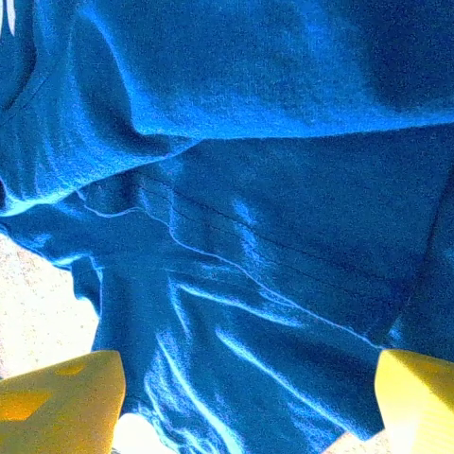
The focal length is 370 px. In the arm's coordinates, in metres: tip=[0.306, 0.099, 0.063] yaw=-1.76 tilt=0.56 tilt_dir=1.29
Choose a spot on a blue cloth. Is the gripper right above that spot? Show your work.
Blue cloth: pixel (281, 191)
Where the gripper would land: (311, 293)
Offset right in the image ~ -0.015 m
Offset up in the image ~ 0.032 m
Image right, in the arm's axes = (cos(yaw), sin(yaw)) = (cos(-1.76), sin(-1.76)) = (-0.188, -0.982)
Image up, in the arm's axes = (-sin(yaw), cos(yaw)) = (0.982, -0.188)
Move = offset right * image right + offset up * image up = -0.015 * (-0.188, -0.982) + 0.032 * (0.982, -0.188) = (0.034, 0.009) m
New position = tip + move = (0.306, 0.099) + (0.034, 0.009) = (0.340, 0.108) m
Length of the move = sqrt(0.034**2 + 0.009**2) = 0.035 m
Lined up (within 0.02 m)? 0.035 >= 0.02, so no
